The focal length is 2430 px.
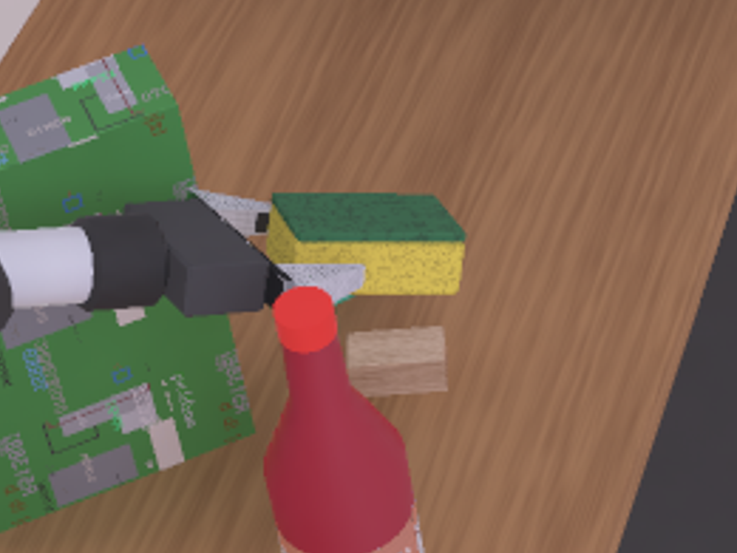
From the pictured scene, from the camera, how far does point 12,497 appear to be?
4.948 feet

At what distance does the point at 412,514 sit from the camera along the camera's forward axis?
1302mm

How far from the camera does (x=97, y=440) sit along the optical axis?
1.506 m

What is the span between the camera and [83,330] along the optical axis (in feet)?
4.734

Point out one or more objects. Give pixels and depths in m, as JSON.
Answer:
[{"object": "block", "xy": [398, 361], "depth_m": 1.548}, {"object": "sponge", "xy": [372, 239], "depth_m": 1.338}]

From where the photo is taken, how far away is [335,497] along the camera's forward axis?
1.255 meters

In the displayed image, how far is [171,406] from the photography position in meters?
1.512
